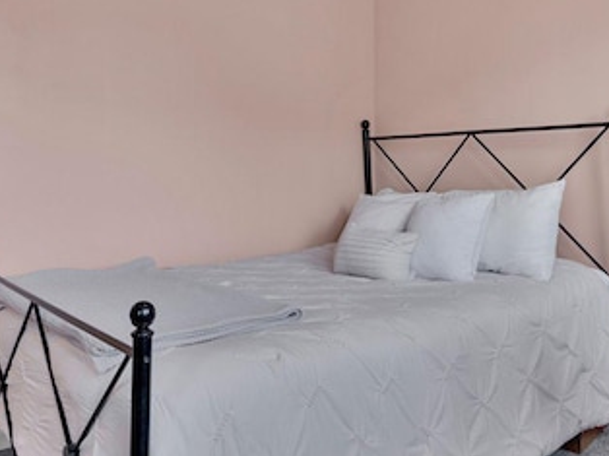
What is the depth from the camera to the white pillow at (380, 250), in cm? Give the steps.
Edges: (334, 249), (412, 258)
Real size across the line of sight ≈ 32.8 cm
Size in the image = √((412 - 334)² + (258 - 249)²) = 79 px
Focal length ≈ 670 px
Distance from the camera = focal length × real size / size in the image = 670 × 32.8 / 79 = 278.2 cm
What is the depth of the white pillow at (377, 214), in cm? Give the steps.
Edges: (346, 227), (417, 197)
Real size across the line of sight ≈ 35.8 cm
Size in the image = √((417 - 346)² + (227 - 197)²) = 77 px
Distance from the camera = focal length × real size / size in the image = 670 × 35.8 / 77 = 311.5 cm
